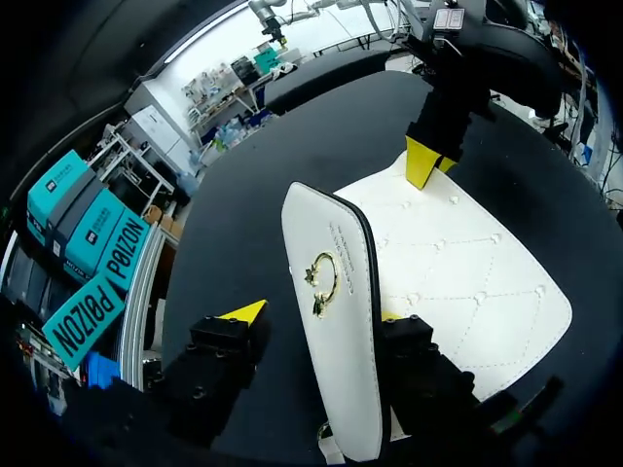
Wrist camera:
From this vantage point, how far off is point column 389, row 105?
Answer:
328 millimetres
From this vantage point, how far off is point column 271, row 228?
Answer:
277 millimetres
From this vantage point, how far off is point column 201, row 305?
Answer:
258 millimetres
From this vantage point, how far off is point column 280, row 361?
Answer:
163 millimetres
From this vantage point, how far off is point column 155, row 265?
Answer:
642 millimetres
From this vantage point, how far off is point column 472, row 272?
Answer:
106 millimetres
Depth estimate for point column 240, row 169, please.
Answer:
463 millimetres
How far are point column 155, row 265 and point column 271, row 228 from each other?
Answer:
687 millimetres
